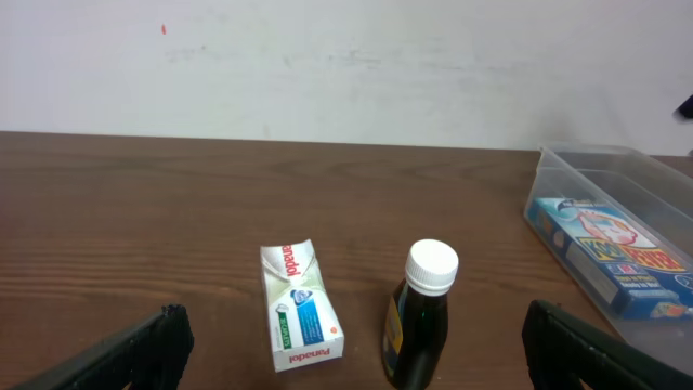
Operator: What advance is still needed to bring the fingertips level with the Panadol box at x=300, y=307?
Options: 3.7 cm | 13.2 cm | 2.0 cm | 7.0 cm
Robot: 13.2 cm
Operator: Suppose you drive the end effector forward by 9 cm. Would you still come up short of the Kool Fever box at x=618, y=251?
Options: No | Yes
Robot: Yes
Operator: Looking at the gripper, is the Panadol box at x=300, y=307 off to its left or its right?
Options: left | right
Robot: left
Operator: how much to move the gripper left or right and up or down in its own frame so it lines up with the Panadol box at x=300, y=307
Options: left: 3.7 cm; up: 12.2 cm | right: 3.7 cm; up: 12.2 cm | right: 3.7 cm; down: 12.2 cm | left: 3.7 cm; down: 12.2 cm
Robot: left: 3.7 cm; down: 12.2 cm
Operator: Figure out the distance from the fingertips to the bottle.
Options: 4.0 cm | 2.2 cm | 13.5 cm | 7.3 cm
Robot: 13.5 cm
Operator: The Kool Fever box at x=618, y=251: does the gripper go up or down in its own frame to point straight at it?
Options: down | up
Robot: down
